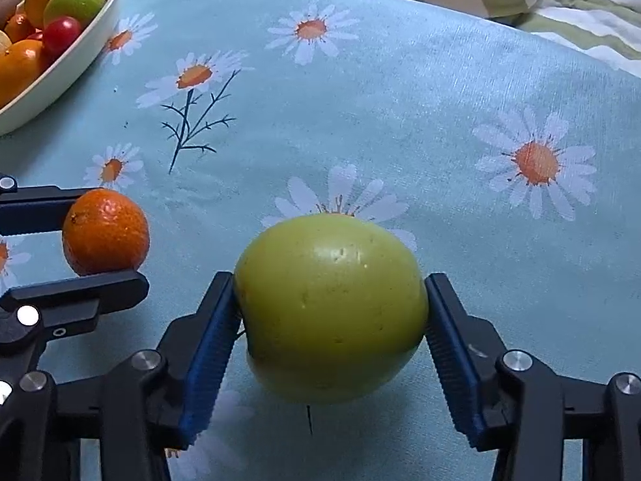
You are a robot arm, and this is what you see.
Q: Does the left half of the photo contain less or more of the filled bowl @ <67, 79> than the right half?
A: more
Q: Sweeping sideways from the photo's centre, which direction gets you to the edge without ever passing the filled bowl @ <67, 79>, right or left?
A: right
